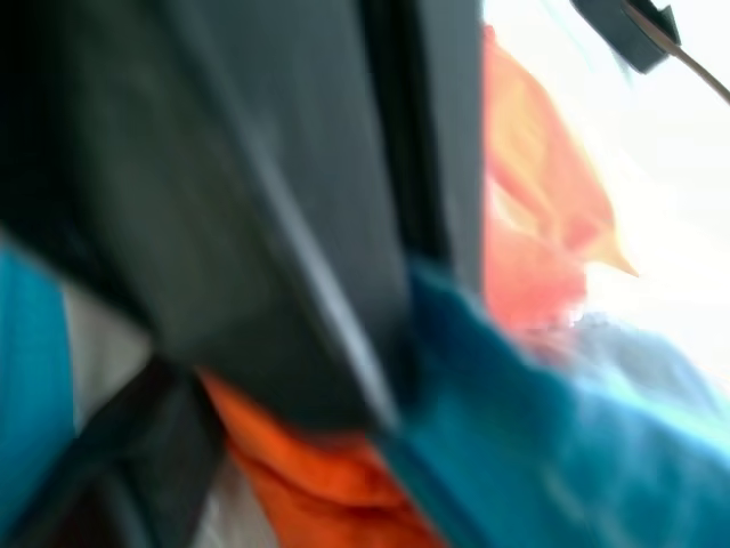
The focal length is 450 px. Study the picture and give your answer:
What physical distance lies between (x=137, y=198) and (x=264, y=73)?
19 millimetres

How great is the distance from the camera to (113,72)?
0.046 m

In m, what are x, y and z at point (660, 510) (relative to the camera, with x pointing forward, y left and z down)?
(0.056, -0.038, 0.030)

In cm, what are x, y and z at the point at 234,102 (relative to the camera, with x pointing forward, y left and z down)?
(4.5, 1.2, -1.7)

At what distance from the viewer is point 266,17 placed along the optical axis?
0.043 meters

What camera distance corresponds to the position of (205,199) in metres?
0.047

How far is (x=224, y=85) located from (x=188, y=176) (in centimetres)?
1.1

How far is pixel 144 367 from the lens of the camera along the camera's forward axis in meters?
0.071

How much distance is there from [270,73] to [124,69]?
1.5cm

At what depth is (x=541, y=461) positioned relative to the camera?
56 millimetres

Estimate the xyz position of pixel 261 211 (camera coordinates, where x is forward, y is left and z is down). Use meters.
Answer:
(0.048, 0.010, -0.007)

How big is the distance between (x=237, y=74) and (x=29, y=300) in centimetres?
9.7

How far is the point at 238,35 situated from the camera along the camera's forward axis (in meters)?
0.043

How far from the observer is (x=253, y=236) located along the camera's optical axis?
1.83 inches

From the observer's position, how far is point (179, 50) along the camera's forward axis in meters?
0.043

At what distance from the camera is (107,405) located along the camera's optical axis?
6.6 centimetres

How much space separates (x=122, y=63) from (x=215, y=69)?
0.035 ft
